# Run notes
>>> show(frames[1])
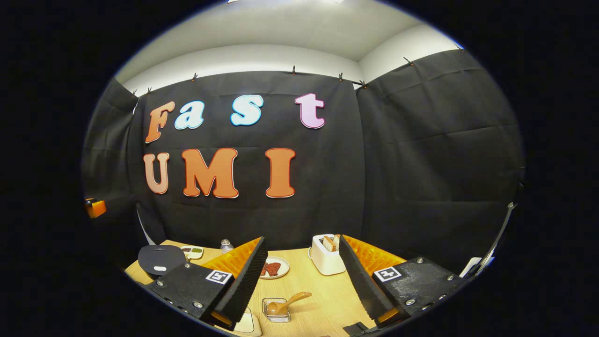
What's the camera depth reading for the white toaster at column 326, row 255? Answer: 48.4 cm
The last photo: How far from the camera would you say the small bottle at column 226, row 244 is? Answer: 51.8 cm
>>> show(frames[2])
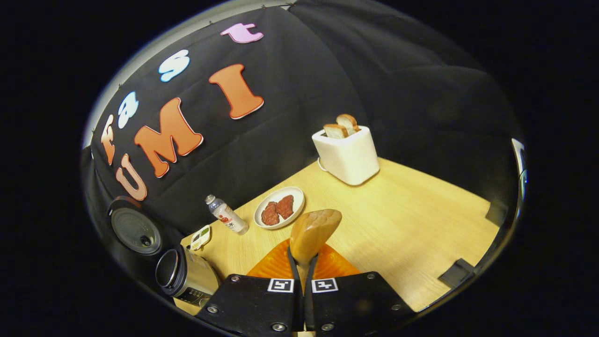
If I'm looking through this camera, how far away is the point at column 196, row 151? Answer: 54.3 cm
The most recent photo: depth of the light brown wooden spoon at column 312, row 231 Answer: 9.2 cm
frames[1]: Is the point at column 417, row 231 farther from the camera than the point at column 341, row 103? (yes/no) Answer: no
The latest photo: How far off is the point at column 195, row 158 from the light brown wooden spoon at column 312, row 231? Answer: 67.7 cm
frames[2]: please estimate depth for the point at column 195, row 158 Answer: 54.9 cm
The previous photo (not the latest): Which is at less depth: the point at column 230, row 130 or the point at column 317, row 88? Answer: the point at column 230, row 130
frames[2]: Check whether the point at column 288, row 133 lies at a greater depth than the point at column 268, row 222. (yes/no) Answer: yes
